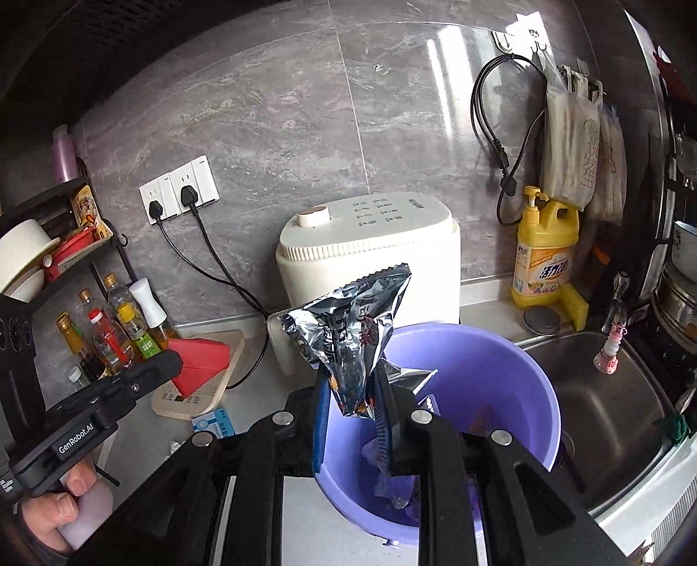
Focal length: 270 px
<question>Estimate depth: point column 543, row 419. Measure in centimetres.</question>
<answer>Around 14.7 cm.</answer>
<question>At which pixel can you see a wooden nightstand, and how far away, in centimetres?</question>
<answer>I don't see a wooden nightstand.</answer>
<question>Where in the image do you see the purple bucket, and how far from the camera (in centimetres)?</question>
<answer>column 514, row 375, 19.7 cm</answer>
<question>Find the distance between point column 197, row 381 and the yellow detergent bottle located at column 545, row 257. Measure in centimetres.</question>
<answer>~53.1 cm</answer>
